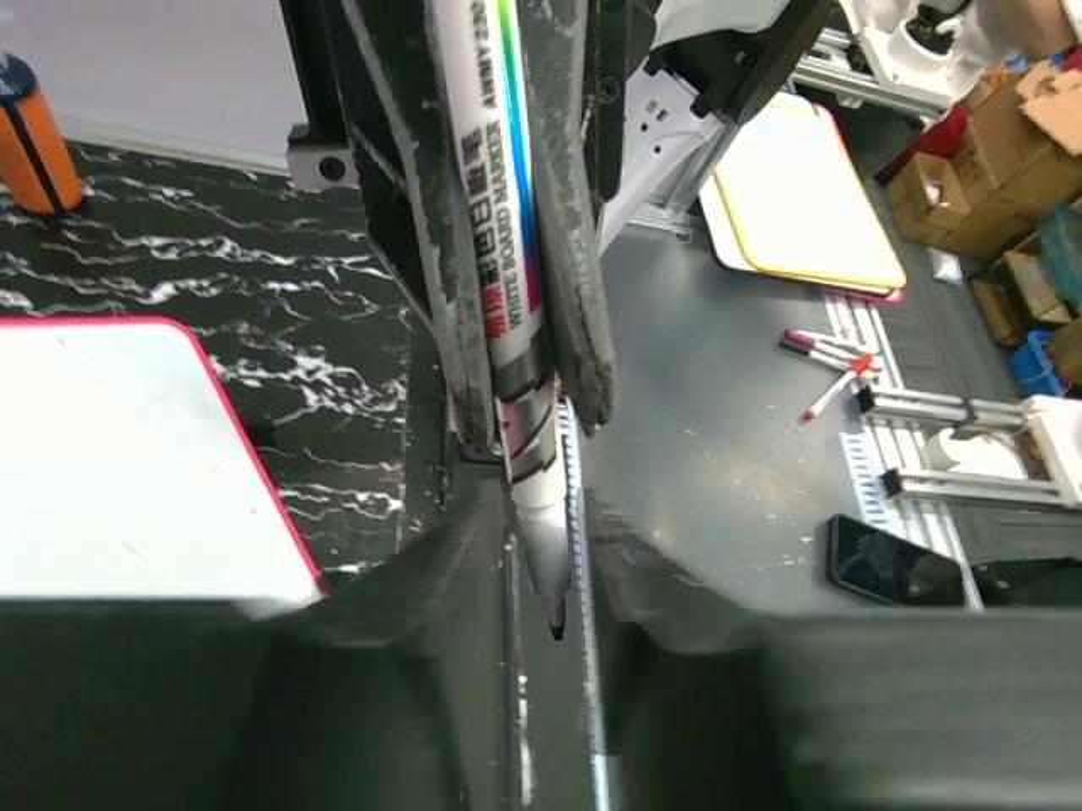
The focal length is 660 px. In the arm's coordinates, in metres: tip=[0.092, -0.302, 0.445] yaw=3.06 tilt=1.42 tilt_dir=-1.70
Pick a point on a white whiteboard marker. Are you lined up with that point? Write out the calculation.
White whiteboard marker: pixel (491, 254)
Spot straight below the gripper: (382, 718)
Offset right in the image ≈ -0.024 m, after correcting for the viewing angle (in raw pixels, the point is right of the landing spot)
Offset up in the image ≈ 0.008 m
Image right, in the arm's axes = (cos(yaw), sin(yaw)) = (cos(3.06), sin(3.06)) = (-0.997, 0.082)
Image up, in the arm's axes = (-sin(yaw), cos(yaw)) = (-0.082, -0.997)
Move = offset right · image right + offset up · image up = -0.024 · (-0.997, 0.082) + 0.008 · (-0.082, -0.997) = (0.023, -0.010) m
New position = tip + move = (0.092, -0.302) + (0.023, -0.010) = (0.115, -0.312) m
Length of the move = √(0.023² + (-0.010)²) = 0.025 m
Lined up (within 0.02 m)? 0.025 ≥ 0.02, so no
